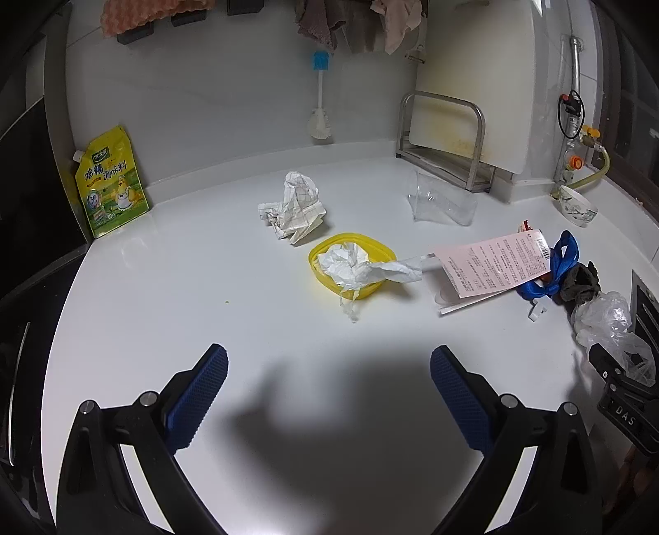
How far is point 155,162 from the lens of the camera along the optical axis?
33.8cm

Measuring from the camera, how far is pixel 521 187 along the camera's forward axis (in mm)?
382

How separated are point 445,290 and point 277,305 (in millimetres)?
155

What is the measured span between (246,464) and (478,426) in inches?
5.09

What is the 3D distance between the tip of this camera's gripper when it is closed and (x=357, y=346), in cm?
5.7

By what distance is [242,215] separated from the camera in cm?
32.6

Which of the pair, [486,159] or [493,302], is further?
[486,159]

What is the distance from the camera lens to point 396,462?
11.7cm

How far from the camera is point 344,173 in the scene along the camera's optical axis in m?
0.44

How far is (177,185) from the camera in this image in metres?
0.38

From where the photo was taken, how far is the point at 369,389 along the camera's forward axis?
15.5 cm

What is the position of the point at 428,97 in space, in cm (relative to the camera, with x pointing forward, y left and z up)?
(38.7, -19.9, 36.1)

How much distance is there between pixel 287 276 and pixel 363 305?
76mm

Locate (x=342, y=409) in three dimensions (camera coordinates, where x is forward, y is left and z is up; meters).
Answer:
(0.145, -0.008, -0.085)

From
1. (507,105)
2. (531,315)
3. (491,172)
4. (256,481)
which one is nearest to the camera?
(256,481)

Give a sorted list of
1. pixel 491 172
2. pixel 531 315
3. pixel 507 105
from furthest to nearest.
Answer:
1. pixel 491 172
2. pixel 507 105
3. pixel 531 315

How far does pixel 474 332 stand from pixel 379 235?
153 mm

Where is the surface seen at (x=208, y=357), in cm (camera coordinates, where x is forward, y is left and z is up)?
(9.2, 5.0, -3.4)

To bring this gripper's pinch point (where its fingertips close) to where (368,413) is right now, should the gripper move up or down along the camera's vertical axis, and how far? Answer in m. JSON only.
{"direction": "down", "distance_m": 0.053}

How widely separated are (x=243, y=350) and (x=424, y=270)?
184 mm

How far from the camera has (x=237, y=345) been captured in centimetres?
17.9

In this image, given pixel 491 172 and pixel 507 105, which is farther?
pixel 491 172

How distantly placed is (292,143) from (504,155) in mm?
384

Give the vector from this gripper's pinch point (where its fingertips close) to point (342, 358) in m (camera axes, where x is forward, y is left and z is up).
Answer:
(0.043, -0.009, -0.024)

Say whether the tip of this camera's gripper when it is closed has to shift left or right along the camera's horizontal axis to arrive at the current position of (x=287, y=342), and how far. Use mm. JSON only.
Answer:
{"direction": "left", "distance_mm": 31}

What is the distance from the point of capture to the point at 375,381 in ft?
0.52

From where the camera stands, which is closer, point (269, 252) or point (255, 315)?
point (255, 315)
